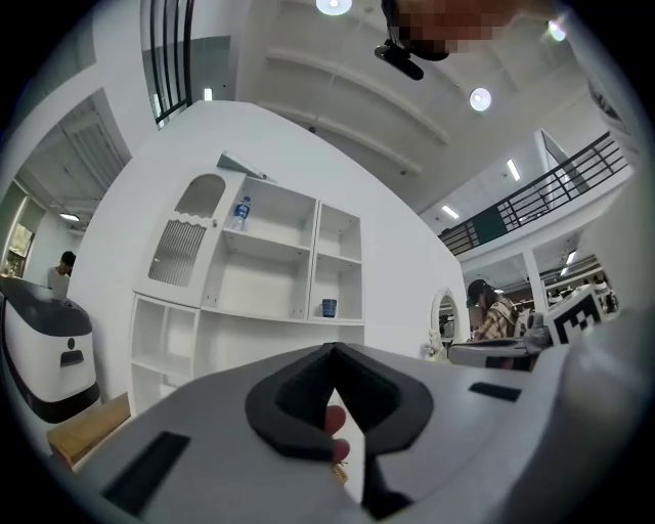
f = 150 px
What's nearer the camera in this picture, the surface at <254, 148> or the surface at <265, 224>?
the surface at <265, 224>
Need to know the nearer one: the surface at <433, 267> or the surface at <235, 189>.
the surface at <235, 189>
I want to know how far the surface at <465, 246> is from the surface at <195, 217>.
482.5 cm
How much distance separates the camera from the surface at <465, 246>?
319.3 cm
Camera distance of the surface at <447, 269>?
164.2 cm
